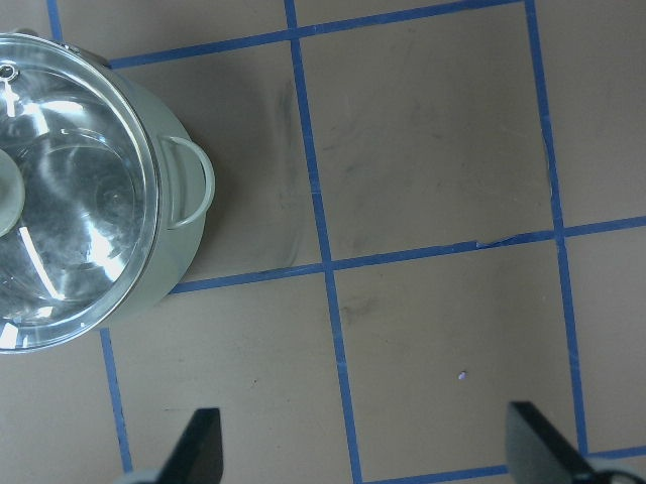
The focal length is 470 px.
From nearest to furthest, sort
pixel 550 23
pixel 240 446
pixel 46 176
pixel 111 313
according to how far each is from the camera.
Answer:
pixel 111 313 < pixel 46 176 < pixel 550 23 < pixel 240 446

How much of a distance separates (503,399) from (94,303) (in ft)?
1.313

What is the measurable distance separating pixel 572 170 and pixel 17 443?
0.654 m

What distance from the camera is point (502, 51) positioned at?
461mm

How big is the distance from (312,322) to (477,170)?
0.229 metres

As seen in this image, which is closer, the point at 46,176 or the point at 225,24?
the point at 46,176

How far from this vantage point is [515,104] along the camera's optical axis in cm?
46.4

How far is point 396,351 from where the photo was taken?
0.484 meters

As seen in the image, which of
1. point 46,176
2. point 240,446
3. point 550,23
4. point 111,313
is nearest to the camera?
point 111,313

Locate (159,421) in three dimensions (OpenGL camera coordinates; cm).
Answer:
(-18.1, -19.6, -49.8)

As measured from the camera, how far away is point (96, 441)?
50.2 cm

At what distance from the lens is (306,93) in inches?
18.53

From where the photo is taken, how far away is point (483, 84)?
46.4 centimetres

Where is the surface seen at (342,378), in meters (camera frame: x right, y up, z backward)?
(0.014, -0.146, -0.487)

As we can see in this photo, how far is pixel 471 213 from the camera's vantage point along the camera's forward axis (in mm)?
472

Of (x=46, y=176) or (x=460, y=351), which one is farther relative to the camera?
(x=460, y=351)

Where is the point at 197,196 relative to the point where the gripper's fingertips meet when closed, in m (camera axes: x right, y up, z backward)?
(-0.123, 0.096, -0.236)

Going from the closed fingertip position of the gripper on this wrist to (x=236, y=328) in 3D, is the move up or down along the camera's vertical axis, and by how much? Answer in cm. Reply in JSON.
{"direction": "down", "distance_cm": 3.4}

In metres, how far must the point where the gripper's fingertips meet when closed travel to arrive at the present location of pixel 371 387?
0.343

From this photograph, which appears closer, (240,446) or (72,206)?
(72,206)

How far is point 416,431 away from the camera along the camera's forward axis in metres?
0.488

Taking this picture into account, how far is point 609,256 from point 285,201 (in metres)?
0.333

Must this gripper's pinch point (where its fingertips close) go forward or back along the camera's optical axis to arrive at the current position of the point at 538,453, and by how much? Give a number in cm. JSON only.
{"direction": "back", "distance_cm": 3.7}

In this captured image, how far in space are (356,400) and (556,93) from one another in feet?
1.221

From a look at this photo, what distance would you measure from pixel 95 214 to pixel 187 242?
98 millimetres

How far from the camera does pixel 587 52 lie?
1.504 feet

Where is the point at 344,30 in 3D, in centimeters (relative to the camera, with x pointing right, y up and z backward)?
(1.5, 20.8, -46.5)
